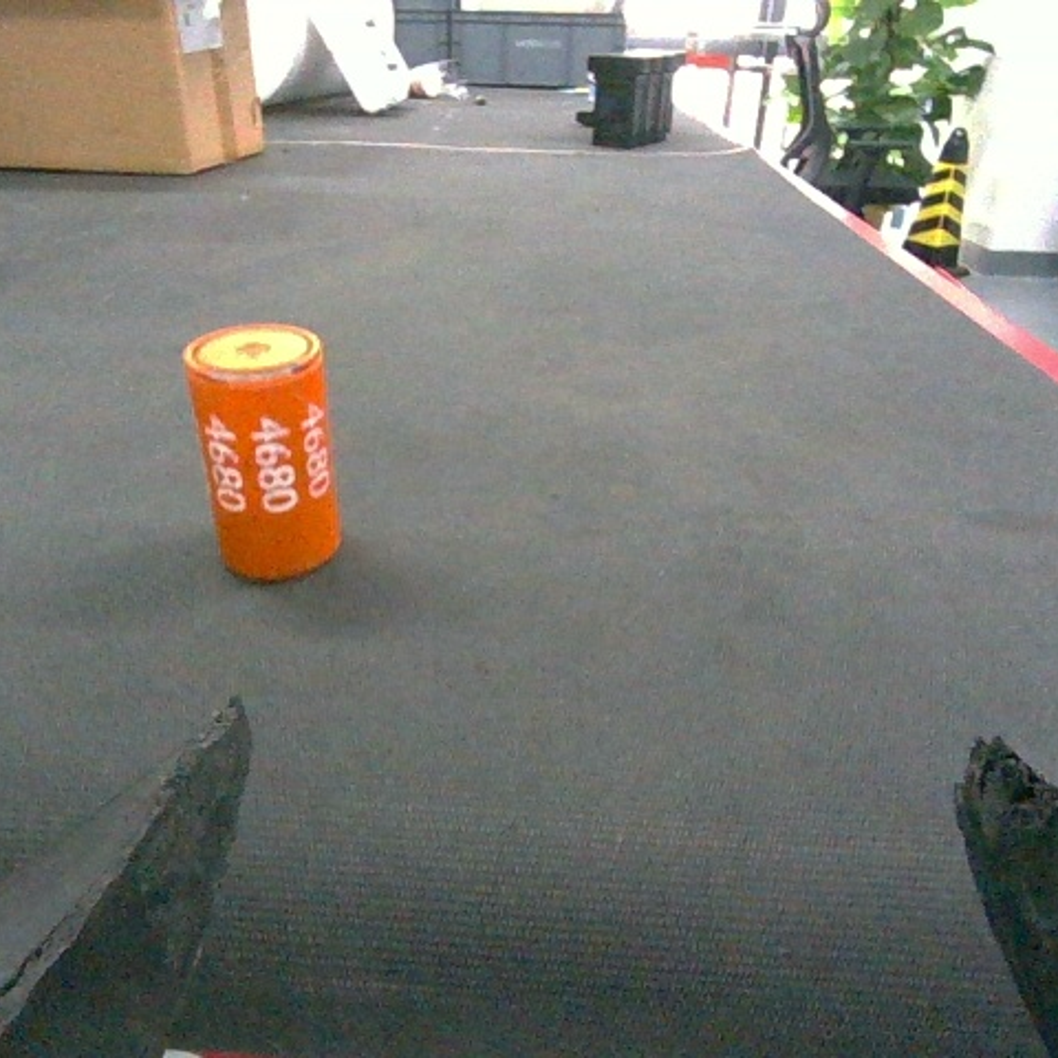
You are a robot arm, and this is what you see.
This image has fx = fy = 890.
Input: How big is the orange cap at column 261, row 452 along its longest side? Tell me briefly.
Output: About 3.7 in.
Input: How far should the jaws open to grab the orange cap at column 261, row 452? Tell me briefly.
Output: Looks like 1.8 in.
Input: Looking at this photo, what's the depth of the orange cap at column 261, row 452? Tell me briefly.
Output: Roughly 12.2 in.
